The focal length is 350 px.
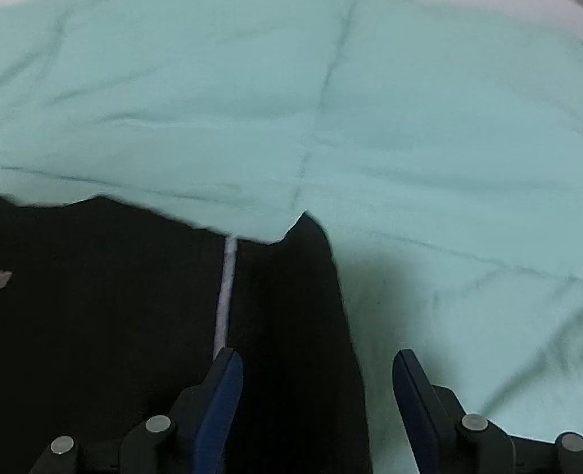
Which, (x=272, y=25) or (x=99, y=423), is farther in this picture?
(x=272, y=25)

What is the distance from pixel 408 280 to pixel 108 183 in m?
0.227

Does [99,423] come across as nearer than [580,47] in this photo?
Yes

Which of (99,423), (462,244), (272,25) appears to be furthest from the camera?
(272,25)

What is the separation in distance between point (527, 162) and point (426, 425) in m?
0.254

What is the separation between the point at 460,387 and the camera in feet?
0.578

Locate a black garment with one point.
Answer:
(58, 337)

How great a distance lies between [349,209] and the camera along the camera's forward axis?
23.3 cm

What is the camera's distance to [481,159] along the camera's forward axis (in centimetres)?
24.1

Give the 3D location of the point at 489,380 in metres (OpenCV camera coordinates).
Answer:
(0.120, 0.086, 0.175)

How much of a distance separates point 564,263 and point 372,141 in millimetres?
176

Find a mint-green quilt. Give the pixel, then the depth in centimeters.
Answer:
(465, 139), 24.8 centimeters

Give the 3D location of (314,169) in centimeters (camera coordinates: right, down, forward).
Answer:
(1.6, -4.9, 24.7)

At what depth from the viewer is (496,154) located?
0.241m

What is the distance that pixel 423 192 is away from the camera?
0.236 m

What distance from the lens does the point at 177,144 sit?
0.831 feet

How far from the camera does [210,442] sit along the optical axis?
0.077m

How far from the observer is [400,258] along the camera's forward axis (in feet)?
0.711

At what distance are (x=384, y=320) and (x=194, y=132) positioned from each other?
19.6 cm
